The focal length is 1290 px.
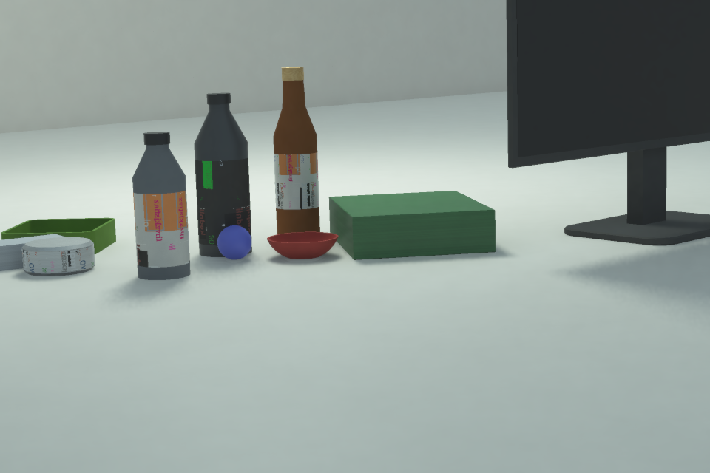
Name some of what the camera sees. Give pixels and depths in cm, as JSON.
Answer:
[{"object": "ball", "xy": [234, 242], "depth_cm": 158.4}]

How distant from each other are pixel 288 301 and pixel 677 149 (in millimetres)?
1724

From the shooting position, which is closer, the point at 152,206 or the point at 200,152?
the point at 152,206

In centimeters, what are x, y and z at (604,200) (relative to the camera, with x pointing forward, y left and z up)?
(205.4, -39.7, 5.7)

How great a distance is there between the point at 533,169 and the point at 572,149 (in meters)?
0.95

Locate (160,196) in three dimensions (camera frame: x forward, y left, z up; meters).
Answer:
(1.471, 0.221, 0.045)

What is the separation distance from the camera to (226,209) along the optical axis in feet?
5.31

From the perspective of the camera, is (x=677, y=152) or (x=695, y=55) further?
(x=677, y=152)

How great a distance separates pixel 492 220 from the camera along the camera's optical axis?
1.60 metres

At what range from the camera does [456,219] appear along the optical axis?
159.2 centimetres

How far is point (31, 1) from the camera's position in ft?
13.39

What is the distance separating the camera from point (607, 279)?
141.0 centimetres

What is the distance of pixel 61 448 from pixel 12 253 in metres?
0.75

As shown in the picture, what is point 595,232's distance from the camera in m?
1.68

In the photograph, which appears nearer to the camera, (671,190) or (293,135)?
(293,135)

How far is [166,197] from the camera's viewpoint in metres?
1.47

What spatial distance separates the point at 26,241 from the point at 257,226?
0.39 m

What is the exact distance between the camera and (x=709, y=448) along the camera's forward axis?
838 millimetres
